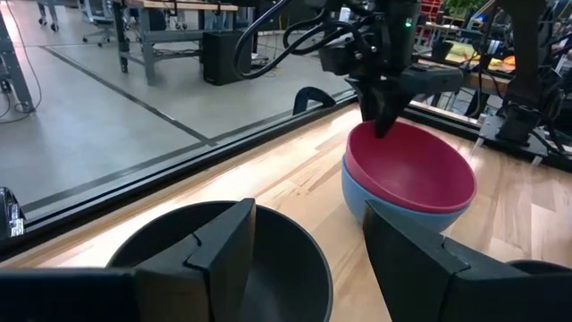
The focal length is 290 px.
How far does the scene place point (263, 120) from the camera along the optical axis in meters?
2.908

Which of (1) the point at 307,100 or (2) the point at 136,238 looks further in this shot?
(1) the point at 307,100

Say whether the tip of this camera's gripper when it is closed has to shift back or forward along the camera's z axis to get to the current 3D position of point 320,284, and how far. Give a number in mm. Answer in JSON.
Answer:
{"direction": "forward", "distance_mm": 107}

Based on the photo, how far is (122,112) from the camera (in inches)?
103.55

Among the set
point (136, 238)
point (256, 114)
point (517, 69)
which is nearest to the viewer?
point (136, 238)

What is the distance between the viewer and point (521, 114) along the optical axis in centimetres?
60.1

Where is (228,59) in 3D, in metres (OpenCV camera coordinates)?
(-0.740, -1.293, 3.590)

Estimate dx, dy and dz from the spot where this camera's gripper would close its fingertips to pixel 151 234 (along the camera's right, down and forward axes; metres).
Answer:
(-0.117, 0.036, 0.116)

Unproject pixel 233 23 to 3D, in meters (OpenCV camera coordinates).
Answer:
(-0.745, -1.922, 3.961)

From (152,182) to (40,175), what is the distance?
1912mm

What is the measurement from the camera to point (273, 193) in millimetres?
397

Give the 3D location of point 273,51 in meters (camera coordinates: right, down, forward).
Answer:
(-0.265, -1.995, 5.143)

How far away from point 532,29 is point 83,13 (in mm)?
5935

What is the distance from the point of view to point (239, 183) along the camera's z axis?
15.95 inches

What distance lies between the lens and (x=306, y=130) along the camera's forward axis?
1.951ft

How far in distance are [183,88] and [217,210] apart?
3485 millimetres

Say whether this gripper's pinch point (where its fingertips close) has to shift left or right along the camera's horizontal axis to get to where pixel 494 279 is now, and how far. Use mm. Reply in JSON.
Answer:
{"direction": "right", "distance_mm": 25}

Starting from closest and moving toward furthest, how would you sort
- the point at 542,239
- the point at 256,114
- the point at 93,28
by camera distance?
the point at 542,239, the point at 256,114, the point at 93,28

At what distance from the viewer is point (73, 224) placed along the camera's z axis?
298mm

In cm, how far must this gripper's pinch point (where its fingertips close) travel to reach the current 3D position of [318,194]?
30.1

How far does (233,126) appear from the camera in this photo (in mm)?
2683

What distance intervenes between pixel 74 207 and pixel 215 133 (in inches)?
88.93

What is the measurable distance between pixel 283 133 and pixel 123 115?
8.267 ft

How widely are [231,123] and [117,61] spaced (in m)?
2.449

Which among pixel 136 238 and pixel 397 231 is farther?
pixel 136 238

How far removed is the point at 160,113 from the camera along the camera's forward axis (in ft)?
8.924
